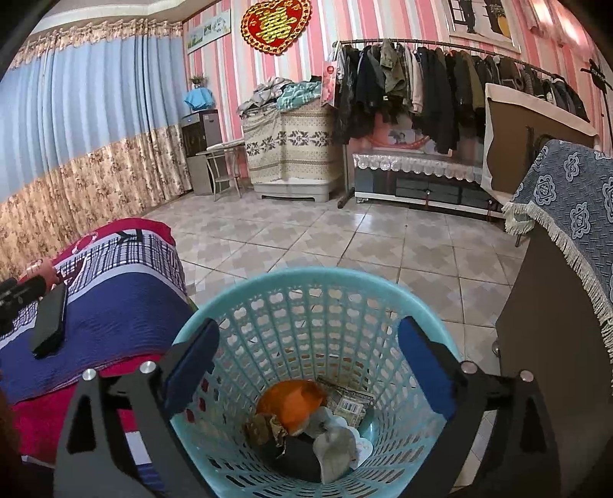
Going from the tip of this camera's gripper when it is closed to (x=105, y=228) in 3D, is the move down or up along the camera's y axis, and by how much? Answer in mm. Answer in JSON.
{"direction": "up", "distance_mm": 92}

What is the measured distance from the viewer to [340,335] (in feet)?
0.97

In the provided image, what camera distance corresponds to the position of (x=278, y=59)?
69.53 inches

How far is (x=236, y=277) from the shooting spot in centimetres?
112.3

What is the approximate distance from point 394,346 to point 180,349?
229 millimetres

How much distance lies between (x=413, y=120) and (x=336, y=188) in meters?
0.92

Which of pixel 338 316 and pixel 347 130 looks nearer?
pixel 338 316

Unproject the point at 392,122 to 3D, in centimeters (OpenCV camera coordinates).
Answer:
(70.1, -106.3, 163.6)

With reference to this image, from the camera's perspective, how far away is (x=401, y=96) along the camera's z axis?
1273 millimetres

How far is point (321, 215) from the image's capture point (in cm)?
169.6

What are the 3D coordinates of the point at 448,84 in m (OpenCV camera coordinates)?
(0.899, -1.066, 1.016)

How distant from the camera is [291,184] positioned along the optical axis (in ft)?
6.25

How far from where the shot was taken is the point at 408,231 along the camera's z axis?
138.5 centimetres

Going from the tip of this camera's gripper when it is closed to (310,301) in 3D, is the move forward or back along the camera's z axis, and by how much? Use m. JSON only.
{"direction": "forward", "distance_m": 0.150}

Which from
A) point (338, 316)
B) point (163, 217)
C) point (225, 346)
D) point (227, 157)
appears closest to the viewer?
point (225, 346)

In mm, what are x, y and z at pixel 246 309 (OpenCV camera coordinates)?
(-69, 66, 257)

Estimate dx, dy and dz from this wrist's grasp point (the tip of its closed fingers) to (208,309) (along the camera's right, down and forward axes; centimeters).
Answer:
(-10.2, 2.3, 9.3)

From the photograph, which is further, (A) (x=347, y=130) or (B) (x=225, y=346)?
(A) (x=347, y=130)

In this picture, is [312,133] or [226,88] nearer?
[312,133]

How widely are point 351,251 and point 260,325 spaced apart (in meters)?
1.02

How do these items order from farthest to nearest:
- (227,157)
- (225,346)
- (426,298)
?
(227,157) → (426,298) → (225,346)

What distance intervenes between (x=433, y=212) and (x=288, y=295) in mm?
1696

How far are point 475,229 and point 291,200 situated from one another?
4.987 ft

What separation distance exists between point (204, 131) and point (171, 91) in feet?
2.73

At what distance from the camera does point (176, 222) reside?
6.251 ft

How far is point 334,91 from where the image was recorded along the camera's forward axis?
1369 millimetres

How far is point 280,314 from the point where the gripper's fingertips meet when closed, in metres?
0.17
